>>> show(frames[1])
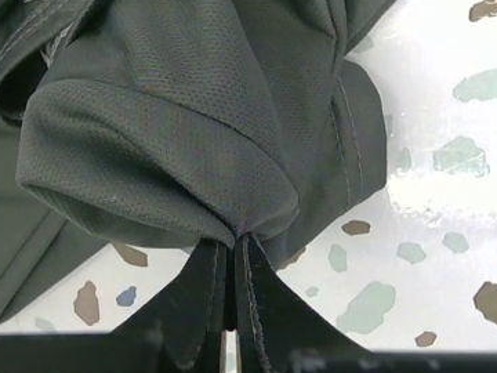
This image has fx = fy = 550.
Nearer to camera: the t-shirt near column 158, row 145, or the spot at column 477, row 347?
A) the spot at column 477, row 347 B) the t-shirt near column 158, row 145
A
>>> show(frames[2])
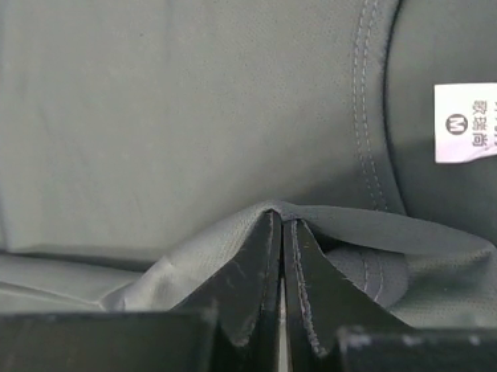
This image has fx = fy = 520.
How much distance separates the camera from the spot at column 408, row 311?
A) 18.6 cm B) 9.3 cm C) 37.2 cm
A
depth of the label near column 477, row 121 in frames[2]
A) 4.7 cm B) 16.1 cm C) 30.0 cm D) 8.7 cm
B
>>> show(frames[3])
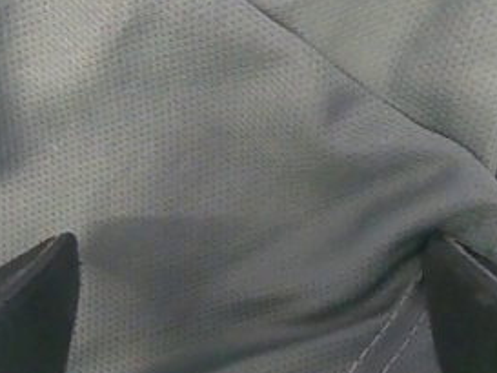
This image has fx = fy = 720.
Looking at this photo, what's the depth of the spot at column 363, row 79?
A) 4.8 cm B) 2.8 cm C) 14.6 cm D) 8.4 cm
C
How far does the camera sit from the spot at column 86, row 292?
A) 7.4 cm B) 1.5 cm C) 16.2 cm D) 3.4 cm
C
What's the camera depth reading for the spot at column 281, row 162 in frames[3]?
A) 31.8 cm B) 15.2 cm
B
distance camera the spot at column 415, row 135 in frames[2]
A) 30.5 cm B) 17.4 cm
B
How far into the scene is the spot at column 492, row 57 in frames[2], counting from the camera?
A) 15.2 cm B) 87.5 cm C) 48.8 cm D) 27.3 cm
A
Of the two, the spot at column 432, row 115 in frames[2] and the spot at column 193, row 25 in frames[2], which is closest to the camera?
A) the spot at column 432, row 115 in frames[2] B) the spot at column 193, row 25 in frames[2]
A
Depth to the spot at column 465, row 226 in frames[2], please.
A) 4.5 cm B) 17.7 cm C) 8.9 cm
B
